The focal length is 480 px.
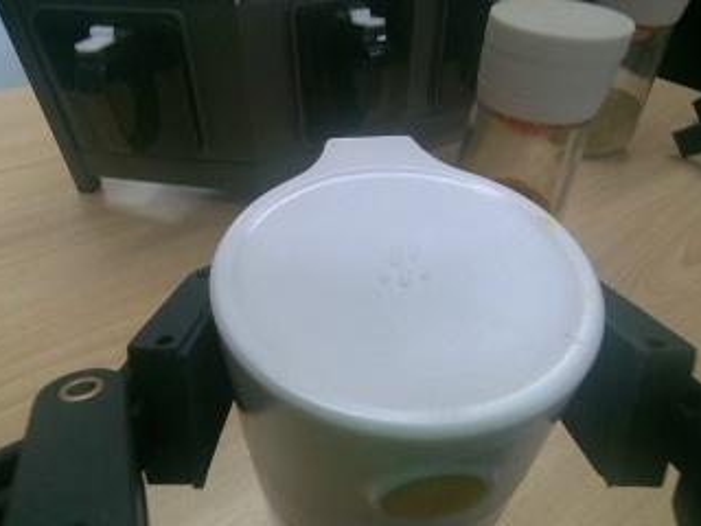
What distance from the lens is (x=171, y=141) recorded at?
28.3 cm

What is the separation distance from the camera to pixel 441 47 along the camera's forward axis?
1.028ft

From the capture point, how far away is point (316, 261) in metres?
0.070

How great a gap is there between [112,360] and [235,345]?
0.647ft

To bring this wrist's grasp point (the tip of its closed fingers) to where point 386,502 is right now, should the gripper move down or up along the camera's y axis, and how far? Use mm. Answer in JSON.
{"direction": "down", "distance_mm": 24}

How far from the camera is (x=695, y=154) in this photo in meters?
0.398

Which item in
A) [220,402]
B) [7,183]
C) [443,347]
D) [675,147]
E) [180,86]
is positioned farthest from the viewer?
[675,147]

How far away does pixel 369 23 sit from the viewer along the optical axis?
0.256 m

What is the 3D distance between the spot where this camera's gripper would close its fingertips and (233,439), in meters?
0.126

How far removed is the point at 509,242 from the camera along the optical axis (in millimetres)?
74

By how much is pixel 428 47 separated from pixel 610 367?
0.284m

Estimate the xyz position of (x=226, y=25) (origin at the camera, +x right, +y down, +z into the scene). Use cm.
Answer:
(-6.2, -12.0, 23.8)

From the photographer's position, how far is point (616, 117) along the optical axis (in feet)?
1.188

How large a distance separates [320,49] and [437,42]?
8.9 centimetres

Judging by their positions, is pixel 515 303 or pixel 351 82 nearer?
pixel 515 303

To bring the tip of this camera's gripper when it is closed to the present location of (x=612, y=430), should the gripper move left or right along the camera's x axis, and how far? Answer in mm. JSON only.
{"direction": "right", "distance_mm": 31}

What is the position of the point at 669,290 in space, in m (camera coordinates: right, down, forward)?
(0.184, 0.016, 0.275)

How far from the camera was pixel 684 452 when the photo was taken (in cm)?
6.5

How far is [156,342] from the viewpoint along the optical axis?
6.9 cm

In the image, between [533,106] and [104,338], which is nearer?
[533,106]

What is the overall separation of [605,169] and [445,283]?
36.9 cm

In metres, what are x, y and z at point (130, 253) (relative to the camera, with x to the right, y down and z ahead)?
(-0.133, -0.006, 0.284)

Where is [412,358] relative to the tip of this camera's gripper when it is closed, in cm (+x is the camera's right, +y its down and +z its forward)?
(-0.1, 0.4, -5.5)

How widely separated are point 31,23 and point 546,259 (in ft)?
0.979

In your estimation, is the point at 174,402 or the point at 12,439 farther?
the point at 12,439

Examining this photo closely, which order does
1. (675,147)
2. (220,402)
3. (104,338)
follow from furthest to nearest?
1. (675,147)
2. (104,338)
3. (220,402)
